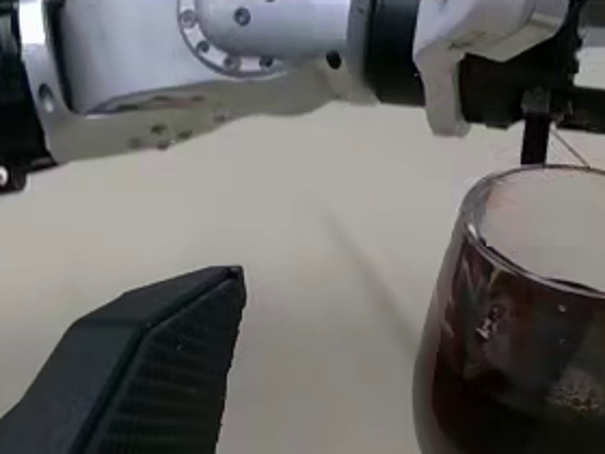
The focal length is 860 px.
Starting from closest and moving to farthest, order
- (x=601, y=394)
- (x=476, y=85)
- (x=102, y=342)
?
1. (x=102, y=342)
2. (x=601, y=394)
3. (x=476, y=85)

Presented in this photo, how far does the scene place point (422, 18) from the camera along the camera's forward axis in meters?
0.251

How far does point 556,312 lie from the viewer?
177 millimetres

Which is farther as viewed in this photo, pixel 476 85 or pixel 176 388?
pixel 476 85

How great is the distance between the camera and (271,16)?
0.971ft

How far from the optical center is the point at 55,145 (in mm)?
328

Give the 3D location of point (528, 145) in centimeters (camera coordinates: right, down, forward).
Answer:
(7.8, -2.8, 28.9)

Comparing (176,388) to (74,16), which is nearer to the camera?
(176,388)

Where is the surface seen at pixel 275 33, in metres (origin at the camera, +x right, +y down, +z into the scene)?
(-0.009, -0.067, 0.297)

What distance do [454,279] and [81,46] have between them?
0.180 m

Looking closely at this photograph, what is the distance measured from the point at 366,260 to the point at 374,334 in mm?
65

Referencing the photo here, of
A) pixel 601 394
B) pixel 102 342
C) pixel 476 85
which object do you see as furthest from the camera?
pixel 476 85

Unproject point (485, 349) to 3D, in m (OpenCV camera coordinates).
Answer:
(0.041, 0.028, 0.189)

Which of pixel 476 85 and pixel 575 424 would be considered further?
pixel 476 85

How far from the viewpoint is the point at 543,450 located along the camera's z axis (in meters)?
0.188

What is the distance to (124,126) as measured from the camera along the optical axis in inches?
12.88

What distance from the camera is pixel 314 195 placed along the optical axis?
1.761 ft

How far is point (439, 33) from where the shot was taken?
240 millimetres

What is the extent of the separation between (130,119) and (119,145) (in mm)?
18

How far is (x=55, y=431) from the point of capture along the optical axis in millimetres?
68

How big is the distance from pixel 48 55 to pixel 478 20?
0.160 meters

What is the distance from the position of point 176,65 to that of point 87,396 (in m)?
0.248
